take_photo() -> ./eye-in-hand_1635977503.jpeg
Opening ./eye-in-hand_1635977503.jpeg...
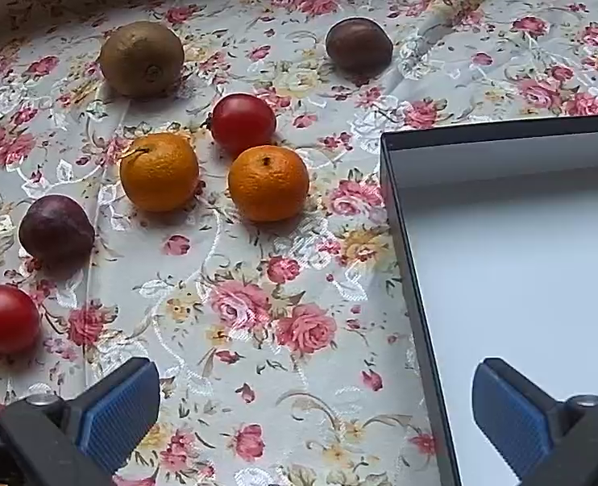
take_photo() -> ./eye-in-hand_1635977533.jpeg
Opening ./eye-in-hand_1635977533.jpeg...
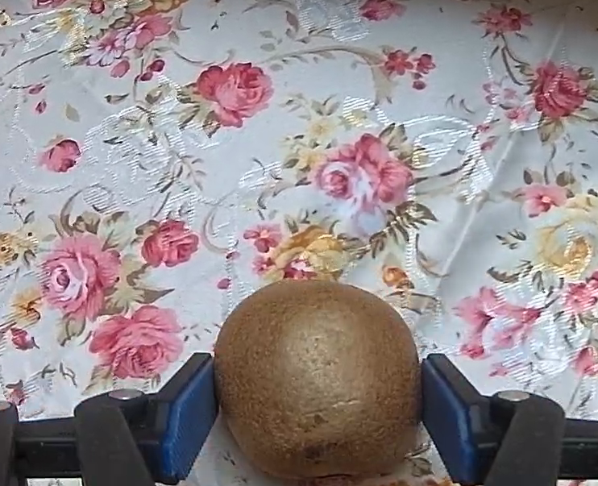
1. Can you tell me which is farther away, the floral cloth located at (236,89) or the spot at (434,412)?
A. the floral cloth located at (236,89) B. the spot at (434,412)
A.
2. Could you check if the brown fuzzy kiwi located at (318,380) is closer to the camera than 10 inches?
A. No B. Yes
B.
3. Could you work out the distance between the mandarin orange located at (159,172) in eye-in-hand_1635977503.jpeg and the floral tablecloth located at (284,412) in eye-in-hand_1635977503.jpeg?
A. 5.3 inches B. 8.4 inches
A.
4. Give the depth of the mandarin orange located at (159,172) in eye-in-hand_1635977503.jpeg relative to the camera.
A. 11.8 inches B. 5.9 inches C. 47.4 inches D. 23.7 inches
A.
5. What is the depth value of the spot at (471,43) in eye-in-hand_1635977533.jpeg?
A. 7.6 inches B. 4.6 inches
A.
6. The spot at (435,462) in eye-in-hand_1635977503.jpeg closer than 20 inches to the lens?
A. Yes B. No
A.
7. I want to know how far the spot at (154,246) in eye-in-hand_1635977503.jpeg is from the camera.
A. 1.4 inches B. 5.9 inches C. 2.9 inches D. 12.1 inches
D.
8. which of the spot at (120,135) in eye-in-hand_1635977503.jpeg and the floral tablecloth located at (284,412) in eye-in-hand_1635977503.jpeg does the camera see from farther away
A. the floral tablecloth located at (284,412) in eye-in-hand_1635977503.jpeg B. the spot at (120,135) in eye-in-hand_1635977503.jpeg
B.
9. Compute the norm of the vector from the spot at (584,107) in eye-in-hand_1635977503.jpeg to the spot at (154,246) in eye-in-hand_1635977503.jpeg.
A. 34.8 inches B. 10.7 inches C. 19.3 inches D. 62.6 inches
B.
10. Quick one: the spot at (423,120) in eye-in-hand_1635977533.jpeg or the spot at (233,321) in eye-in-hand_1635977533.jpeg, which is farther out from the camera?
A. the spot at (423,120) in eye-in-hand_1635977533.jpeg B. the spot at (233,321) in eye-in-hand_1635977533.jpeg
A.
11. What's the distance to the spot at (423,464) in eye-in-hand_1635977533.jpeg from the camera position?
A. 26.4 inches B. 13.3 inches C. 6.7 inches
C.
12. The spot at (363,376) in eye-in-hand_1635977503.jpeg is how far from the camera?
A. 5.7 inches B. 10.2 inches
B.
